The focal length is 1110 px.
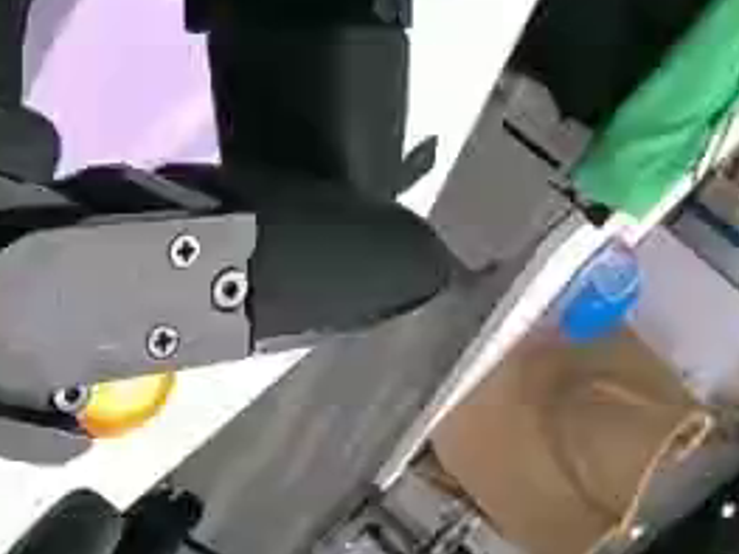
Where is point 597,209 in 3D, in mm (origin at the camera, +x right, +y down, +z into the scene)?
(184, -58, 933)

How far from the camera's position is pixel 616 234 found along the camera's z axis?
1219 millimetres

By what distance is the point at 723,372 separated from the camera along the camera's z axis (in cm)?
334.0

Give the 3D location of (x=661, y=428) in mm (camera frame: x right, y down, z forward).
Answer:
(274, 141, 1113)

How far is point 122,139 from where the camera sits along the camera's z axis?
37.1 cm

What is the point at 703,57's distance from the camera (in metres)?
0.809

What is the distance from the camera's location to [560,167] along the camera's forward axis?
93.1 centimetres

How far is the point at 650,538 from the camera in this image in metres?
3.163

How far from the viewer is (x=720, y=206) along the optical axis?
3430mm

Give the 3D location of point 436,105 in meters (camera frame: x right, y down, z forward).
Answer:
(0.038, -0.100, 0.644)

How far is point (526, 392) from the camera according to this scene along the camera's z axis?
1162 mm

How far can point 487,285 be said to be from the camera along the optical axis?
42.73 inches
